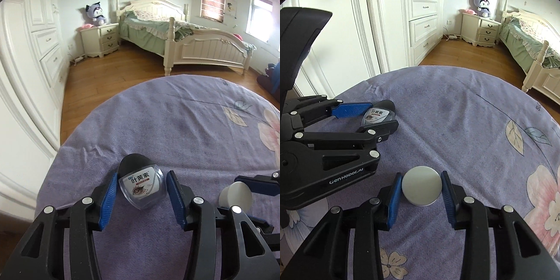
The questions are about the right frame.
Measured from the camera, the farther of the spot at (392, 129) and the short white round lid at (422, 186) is the spot at (392, 129).
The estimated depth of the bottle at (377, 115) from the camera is 14 cm.
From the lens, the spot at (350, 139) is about 9 cm away.
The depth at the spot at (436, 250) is 9 cm.
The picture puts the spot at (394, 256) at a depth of 9 cm.
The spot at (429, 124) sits 15 cm from the camera.
